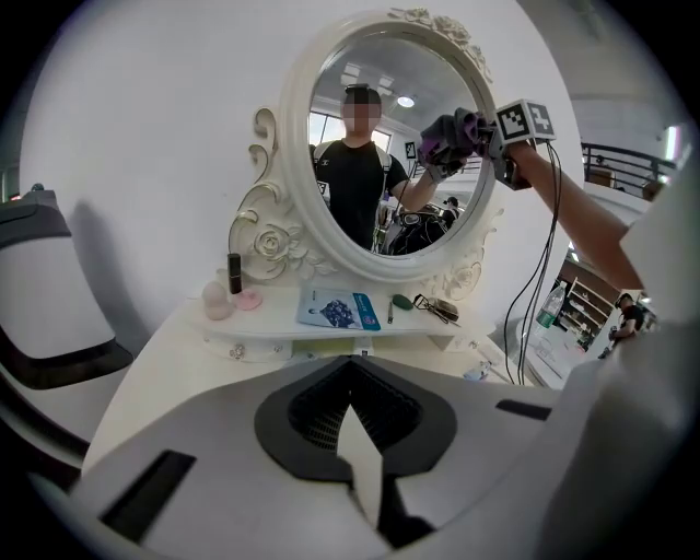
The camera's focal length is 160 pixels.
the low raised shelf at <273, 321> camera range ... 10 in
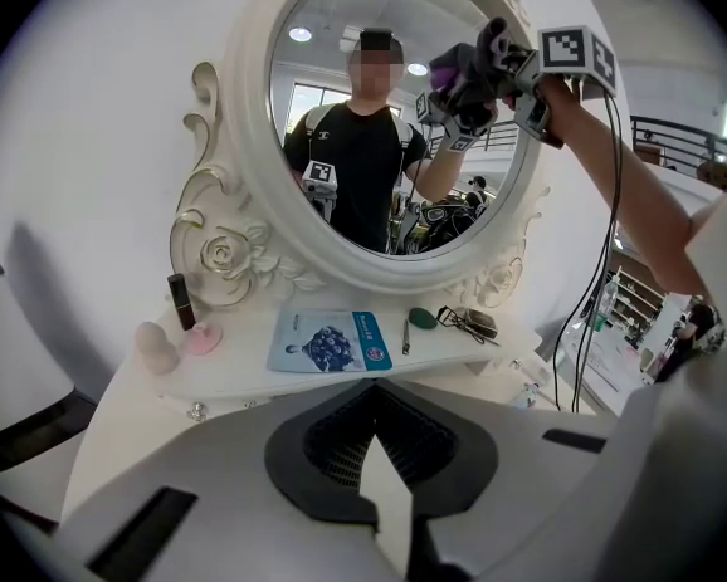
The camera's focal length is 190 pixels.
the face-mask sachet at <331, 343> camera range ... 9 in
